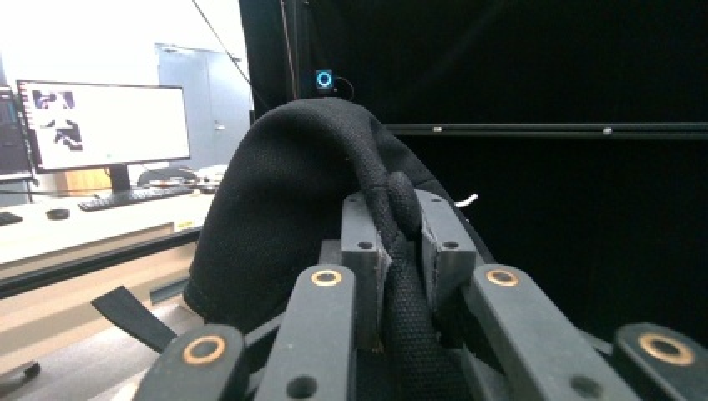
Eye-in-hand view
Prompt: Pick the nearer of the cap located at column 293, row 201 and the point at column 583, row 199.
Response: The cap located at column 293, row 201.

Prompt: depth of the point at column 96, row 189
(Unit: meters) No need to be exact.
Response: Roughly 1.7 m.

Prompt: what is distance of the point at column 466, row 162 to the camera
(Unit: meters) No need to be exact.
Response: Roughly 1.2 m.

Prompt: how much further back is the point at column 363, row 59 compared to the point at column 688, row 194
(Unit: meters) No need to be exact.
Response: Roughly 0.5 m.

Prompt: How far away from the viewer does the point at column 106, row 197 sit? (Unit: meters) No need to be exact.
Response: Roughly 1.5 m.

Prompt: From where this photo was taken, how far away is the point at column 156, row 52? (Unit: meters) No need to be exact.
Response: Roughly 4.0 m.

